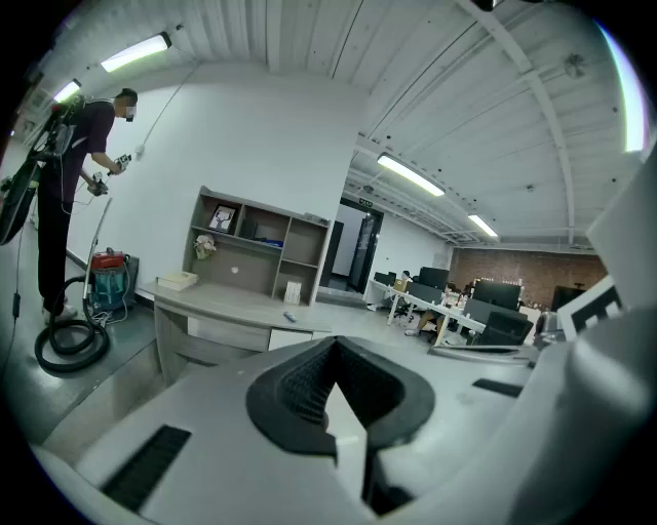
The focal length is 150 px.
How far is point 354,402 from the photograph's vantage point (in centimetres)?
8.2

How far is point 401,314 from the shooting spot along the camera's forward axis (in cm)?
355.3

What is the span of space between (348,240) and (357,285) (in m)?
1.311

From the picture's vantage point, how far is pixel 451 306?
187.9 cm

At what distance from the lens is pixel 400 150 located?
74.62 inches

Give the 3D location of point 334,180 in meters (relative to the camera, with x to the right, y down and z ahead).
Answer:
(0.025, -0.630, 1.111)

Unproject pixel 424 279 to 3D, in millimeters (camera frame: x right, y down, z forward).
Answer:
(1647, 290, 2504)

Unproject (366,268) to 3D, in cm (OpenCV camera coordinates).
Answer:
(96.7, 13.8, 411.5)

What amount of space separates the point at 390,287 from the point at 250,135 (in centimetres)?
332.8

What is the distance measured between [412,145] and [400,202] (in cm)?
194.1

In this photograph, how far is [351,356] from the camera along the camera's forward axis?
86 millimetres

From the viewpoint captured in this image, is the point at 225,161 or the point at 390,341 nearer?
the point at 225,161

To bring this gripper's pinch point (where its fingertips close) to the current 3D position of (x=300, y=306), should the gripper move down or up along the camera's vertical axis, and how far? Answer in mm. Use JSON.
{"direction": "down", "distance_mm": 225}

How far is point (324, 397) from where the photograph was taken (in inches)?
3.54

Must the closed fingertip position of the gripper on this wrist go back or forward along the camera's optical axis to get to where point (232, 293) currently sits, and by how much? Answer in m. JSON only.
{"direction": "forward", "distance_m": 0.726}

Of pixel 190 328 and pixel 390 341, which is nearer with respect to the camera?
pixel 190 328

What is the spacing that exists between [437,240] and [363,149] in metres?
4.089

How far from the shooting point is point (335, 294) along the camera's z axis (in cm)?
395.4

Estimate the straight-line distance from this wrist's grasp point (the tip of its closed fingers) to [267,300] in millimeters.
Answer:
904

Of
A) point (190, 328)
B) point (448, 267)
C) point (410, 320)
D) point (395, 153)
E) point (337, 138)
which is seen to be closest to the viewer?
point (190, 328)

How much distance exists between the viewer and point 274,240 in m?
1.017

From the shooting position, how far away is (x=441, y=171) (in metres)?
2.005

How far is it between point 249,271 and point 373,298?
3.555m

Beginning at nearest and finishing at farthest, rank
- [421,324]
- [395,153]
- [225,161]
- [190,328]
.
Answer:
[190,328] → [225,161] → [395,153] → [421,324]

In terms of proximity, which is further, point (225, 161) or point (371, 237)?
point (371, 237)

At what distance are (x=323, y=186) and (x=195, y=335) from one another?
1.378 metres

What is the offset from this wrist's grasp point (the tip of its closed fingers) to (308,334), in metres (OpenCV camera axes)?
(-0.118, 0.300, 0.613)
